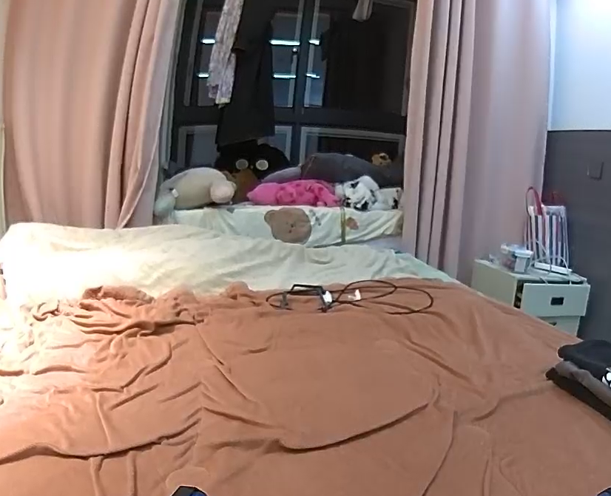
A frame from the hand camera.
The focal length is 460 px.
Question: What distance separates pixel (x=401, y=254) from the camera? Roughly is fine.
Answer: 1.8 metres.

Question: What distance separates pixel (x=241, y=477) from the camera? Roughly is fine.
Answer: 0.5 metres.

Question: What distance separates pixel (x=398, y=446) from the camera? Roughly is fine.
Answer: 0.5 metres.

Question: What distance separates pixel (x=519, y=369) from the camera? Roughly is fine.
Answer: 0.7 metres.

